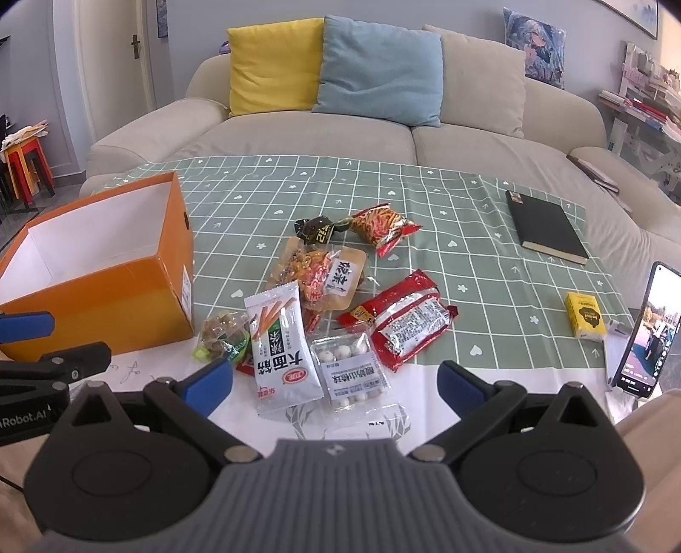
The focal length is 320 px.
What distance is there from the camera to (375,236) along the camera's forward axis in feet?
1.362

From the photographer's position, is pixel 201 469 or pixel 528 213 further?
pixel 528 213

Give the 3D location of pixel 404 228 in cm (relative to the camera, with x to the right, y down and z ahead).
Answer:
(9.2, -7.9, 42.2)

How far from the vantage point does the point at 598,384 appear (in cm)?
27.4

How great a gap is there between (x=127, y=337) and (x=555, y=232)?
2.230ft

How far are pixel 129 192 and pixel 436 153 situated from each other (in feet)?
2.333

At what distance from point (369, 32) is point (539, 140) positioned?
78.5 centimetres

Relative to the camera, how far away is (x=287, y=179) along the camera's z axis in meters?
0.619

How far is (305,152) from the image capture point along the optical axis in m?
0.730

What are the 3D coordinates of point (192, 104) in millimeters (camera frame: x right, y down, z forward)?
(-581, -735, 1035)

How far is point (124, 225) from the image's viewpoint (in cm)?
40.7

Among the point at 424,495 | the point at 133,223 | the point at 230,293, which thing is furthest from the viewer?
the point at 133,223

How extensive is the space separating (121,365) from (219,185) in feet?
1.431

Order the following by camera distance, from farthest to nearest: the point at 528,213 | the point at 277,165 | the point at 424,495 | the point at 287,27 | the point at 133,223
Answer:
the point at 287,27, the point at 277,165, the point at 528,213, the point at 133,223, the point at 424,495

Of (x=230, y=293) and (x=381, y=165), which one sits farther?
(x=381, y=165)

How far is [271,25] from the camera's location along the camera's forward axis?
893mm

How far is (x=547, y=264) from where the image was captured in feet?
1.417

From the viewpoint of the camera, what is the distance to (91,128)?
64.31 inches

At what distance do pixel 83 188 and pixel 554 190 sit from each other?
137.2 cm

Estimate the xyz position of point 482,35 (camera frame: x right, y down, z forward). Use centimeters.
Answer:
(64.5, -111.3, 97.5)

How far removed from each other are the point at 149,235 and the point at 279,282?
25.0 centimetres

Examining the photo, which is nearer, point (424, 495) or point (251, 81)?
point (424, 495)

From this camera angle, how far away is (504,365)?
30.5 centimetres
